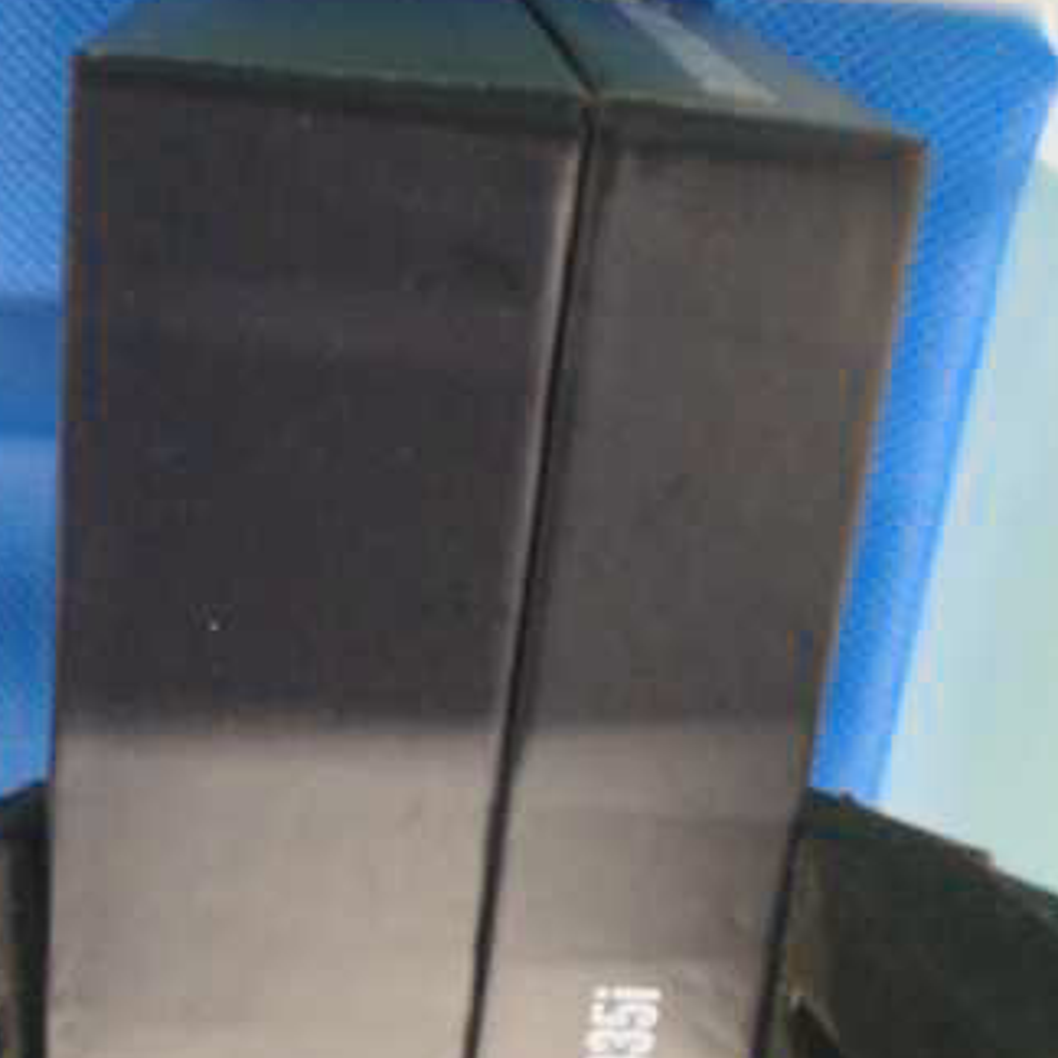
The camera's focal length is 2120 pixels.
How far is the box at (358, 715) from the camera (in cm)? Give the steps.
Physical span ≈ 4.8 cm
Edges: (56, 707), (817, 729)
Apparent span = √((817 − 56)² + (729 − 707)²) = 761 px
Distance = focal length × physical span ÷ apparent span = 2120 × 4.8 ÷ 761 = 13.4 cm
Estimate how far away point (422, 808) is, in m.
0.137
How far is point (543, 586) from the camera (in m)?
0.131
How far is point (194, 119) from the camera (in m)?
0.115
